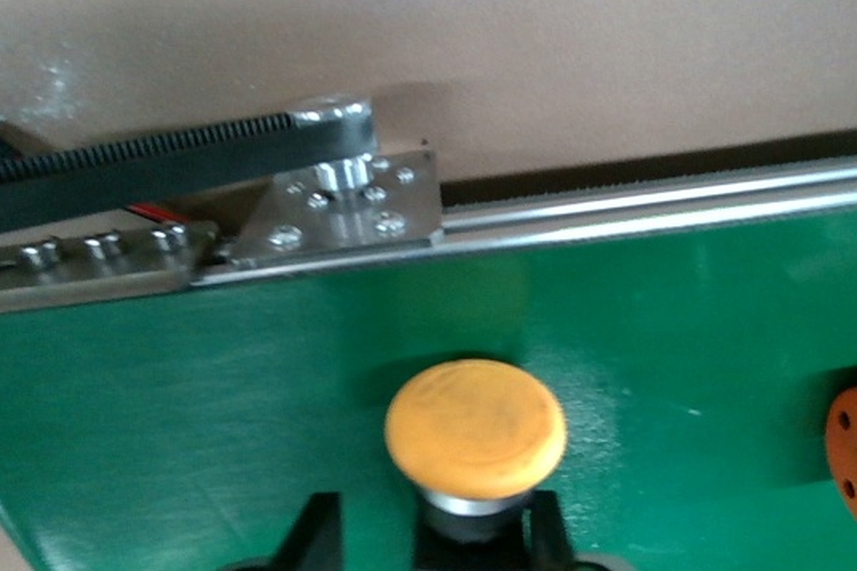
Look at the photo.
The real width of the yellow-orange button at (474,428) is roughly 4 centimetres.
From where the picture was taken, the yellow-orange button at (474,428) is about 14 centimetres away.
